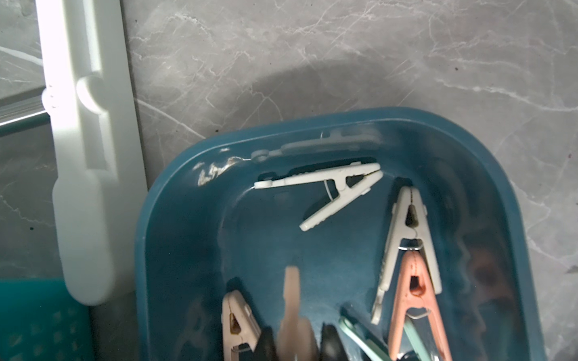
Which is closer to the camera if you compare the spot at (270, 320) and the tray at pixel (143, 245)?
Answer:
the tray at pixel (143, 245)
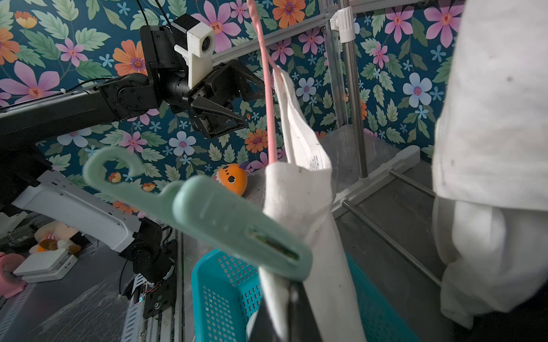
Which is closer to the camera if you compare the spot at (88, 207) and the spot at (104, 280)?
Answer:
the spot at (88, 207)
